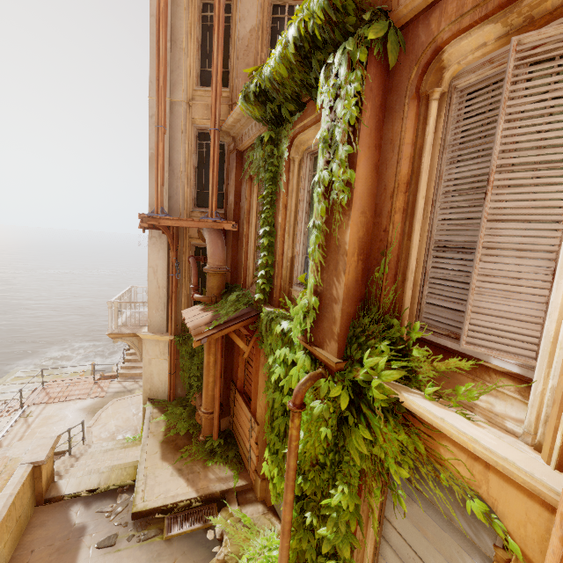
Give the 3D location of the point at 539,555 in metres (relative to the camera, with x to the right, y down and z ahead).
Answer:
(1.84, 1.95, 2.00)

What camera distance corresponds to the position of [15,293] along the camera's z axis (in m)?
61.2

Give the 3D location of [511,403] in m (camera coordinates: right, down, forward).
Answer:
(1.96, 1.04, 2.40)

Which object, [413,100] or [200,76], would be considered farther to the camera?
[200,76]

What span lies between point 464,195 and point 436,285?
944mm

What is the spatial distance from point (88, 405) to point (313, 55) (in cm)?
1604

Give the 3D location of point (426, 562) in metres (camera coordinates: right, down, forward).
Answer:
(1.58, 3.07, 3.08)

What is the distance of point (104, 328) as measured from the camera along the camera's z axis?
43750 mm

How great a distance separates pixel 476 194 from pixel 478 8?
1.55 meters

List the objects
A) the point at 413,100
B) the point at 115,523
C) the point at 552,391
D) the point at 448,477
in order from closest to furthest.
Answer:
the point at 552,391, the point at 448,477, the point at 413,100, the point at 115,523

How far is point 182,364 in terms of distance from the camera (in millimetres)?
9898

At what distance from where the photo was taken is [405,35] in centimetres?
309

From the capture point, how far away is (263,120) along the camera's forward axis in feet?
20.1

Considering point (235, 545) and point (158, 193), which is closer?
point (235, 545)

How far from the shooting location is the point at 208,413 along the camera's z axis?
8.09m

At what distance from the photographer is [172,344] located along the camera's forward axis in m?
9.80

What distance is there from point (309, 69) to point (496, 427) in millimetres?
4903

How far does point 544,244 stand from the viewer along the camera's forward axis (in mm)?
2184

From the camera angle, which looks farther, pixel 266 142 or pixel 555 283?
pixel 266 142

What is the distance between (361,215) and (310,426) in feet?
9.73

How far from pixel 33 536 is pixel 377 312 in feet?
26.4

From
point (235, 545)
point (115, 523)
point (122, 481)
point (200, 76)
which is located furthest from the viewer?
point (200, 76)

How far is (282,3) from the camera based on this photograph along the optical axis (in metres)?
8.78
